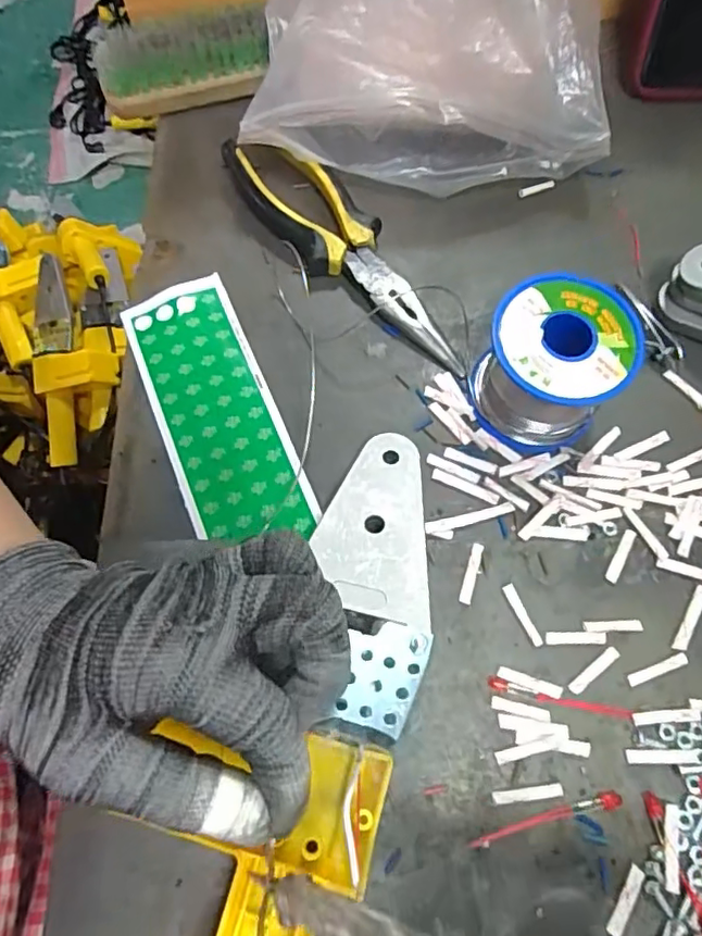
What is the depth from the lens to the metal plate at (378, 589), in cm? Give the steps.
Edge pixels: (372, 437), (394, 742)
Physical size across the line of sight ≈ 13.9 cm
Size in pixels = √((394 − 372)² + (742 − 437)²) = 306 px
Focal length ≈ 620 px
Depth = focal length × physical size / size in pixels = 620 × 13.9 / 306 = 28.2 cm
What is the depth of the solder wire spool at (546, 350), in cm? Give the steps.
Edge pixels: (557, 272), (557, 447)
Physical size across the line of sight ≈ 8.6 cm
Size in pixels = 447 − 272 = 175 px
Depth = focal length × physical size / size in pixels = 620 × 8.6 / 175 = 30.5 cm
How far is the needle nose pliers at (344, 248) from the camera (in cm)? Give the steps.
Edge pixels: (229, 142), (466, 379)
Physical size across the line of sight ≈ 19.2 cm
Size in pixels = √((466 − 229)² + (379 − 142)²) = 335 px
Depth = focal length × physical size / size in pixels = 620 × 19.2 / 335 = 35.5 cm
